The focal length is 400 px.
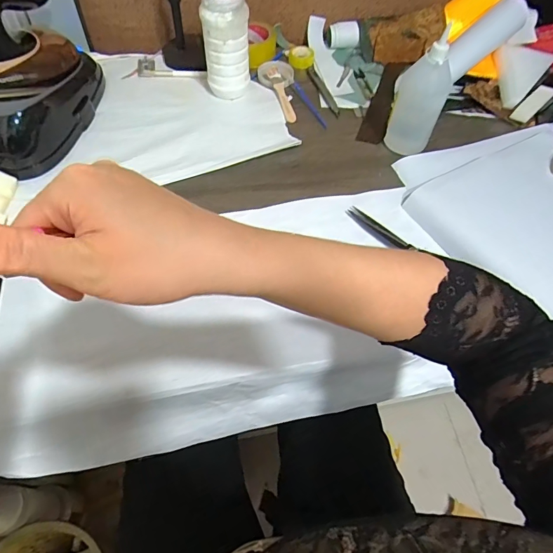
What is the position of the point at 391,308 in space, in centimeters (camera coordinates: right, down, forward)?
(7.2, 2.0, 25.2)

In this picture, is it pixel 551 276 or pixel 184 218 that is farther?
pixel 551 276

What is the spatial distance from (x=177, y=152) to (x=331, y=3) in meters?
0.486

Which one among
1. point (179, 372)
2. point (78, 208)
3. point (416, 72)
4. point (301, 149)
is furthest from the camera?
point (301, 149)

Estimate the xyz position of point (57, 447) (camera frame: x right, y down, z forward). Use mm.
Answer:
(-262, 205, 481)

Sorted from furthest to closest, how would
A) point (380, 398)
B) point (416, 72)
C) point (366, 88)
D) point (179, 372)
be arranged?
point (366, 88) → point (416, 72) → point (380, 398) → point (179, 372)

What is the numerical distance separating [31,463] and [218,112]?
0.619 meters

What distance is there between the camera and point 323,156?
68.6cm

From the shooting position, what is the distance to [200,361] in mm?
486

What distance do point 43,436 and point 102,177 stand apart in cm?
41.2

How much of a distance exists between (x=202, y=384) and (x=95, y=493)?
2.415ft

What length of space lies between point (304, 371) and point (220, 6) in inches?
22.79

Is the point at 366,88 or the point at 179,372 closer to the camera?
the point at 179,372

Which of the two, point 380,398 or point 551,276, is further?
point 551,276

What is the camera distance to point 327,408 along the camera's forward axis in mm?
541

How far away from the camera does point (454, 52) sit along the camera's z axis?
0.780 m

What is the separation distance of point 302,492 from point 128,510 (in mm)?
229

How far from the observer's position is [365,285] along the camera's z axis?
239 mm

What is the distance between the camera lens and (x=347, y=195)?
26.19 inches

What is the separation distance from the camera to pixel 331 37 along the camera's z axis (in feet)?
2.821

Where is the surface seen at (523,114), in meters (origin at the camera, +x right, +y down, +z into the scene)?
(0.461, -0.303, 0.750)

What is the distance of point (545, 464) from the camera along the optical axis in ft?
0.764

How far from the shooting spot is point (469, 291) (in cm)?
26.7
